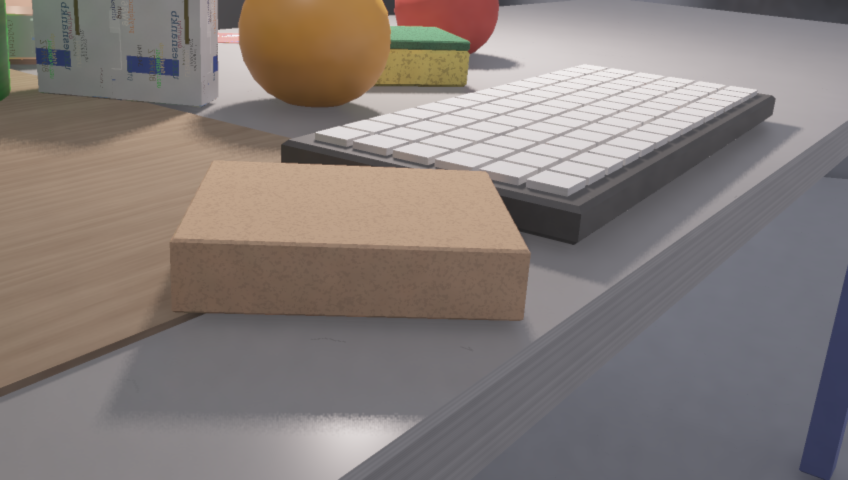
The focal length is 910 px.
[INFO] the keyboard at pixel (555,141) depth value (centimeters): 38
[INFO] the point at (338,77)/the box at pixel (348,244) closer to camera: box at pixel (348,244)
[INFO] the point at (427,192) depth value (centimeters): 28
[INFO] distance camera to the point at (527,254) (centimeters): 24
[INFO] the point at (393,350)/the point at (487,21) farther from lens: point at (487,21)
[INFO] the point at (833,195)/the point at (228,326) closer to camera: point at (228,326)
